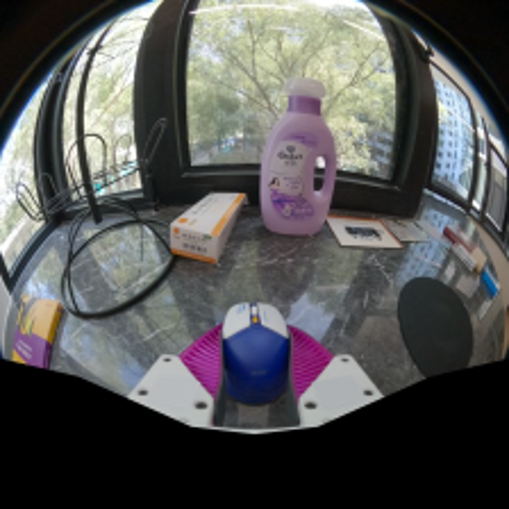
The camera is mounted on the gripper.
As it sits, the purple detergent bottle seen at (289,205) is 10.0 inches tall.
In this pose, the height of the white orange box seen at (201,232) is 2.2 inches.
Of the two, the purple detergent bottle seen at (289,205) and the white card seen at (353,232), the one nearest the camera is the purple detergent bottle.
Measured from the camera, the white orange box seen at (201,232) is 10.2 inches away.
